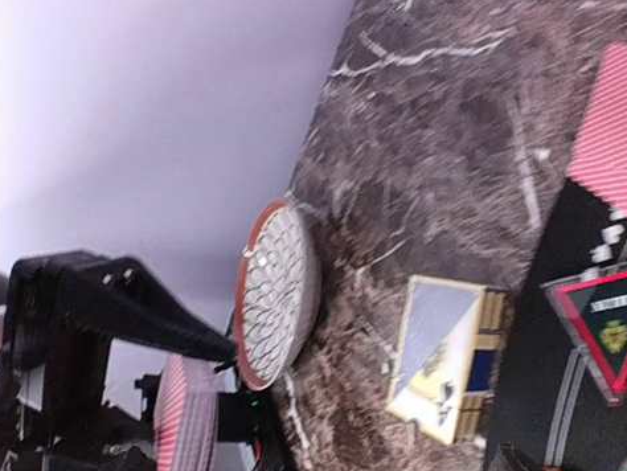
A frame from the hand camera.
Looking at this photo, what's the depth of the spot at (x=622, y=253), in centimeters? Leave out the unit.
17.0

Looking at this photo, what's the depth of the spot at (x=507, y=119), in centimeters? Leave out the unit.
25.4

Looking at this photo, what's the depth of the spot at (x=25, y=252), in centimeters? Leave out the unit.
54.7

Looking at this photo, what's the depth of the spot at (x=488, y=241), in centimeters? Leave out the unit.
25.5

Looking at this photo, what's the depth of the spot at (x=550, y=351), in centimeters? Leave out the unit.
19.7

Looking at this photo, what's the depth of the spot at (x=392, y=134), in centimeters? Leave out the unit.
37.3

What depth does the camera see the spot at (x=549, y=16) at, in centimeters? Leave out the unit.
22.7

